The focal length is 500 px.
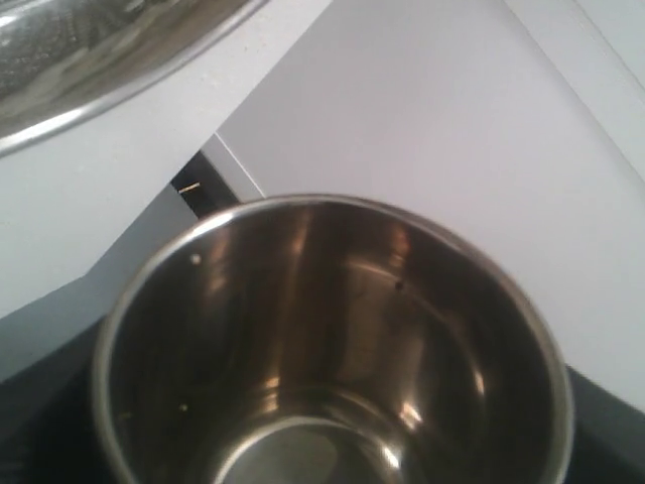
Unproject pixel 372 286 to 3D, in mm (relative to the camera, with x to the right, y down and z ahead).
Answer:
(11, 14, 107)

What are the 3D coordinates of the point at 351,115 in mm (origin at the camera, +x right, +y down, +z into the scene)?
(52, -182, 860)

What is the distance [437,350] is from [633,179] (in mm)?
723

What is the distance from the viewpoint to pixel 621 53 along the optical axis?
2.141 feet

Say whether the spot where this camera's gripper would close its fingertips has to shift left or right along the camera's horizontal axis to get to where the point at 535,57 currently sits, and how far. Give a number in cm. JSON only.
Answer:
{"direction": "right", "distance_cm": 30.0}

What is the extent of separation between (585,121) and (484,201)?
182 mm

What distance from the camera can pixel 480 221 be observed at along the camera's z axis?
815 mm

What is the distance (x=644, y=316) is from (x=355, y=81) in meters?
0.58

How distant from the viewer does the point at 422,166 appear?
830 mm

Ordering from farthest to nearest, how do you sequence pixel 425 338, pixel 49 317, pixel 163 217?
pixel 163 217
pixel 49 317
pixel 425 338

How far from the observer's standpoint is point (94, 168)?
343 mm

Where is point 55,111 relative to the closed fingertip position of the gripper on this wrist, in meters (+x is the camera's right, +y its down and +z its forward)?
(-0.076, -0.063, 0.024)

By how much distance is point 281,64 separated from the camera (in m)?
0.89

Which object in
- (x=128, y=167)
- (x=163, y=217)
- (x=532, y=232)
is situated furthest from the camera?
(x=163, y=217)

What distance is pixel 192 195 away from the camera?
1.05 m

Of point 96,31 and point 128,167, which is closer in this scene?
point 96,31

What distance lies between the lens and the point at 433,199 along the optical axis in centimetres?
84.0

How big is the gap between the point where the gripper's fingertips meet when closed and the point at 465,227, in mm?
750

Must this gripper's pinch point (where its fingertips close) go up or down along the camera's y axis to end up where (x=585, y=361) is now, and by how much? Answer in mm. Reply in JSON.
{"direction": "down", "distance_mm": 198}

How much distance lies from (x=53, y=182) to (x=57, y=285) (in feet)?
0.83

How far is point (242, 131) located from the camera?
3.211 ft

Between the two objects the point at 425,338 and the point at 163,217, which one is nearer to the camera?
the point at 425,338

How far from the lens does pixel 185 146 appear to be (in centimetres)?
42.7

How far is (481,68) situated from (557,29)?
0.11m

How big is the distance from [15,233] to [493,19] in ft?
2.15

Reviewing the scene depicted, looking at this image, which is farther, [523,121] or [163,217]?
[163,217]

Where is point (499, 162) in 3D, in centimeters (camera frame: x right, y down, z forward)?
(27.5, -8.9, 77.1)
